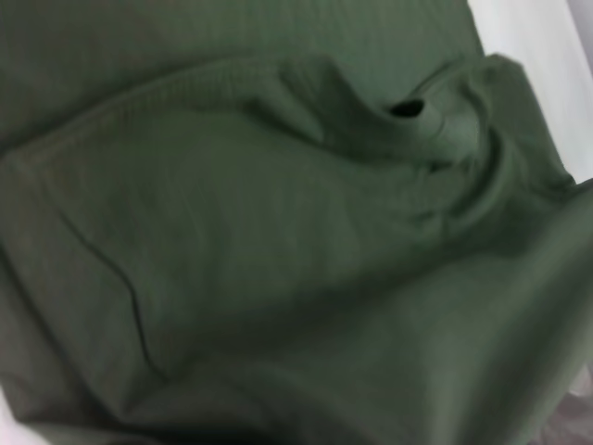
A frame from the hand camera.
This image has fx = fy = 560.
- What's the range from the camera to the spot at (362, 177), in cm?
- 38.2 cm
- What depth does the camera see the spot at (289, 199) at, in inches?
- 12.9 in
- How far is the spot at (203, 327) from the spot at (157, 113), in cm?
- 10.7 cm
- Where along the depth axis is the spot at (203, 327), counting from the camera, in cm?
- 26.9 cm
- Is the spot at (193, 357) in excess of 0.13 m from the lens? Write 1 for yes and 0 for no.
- 1
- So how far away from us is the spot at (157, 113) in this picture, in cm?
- 28.0 cm
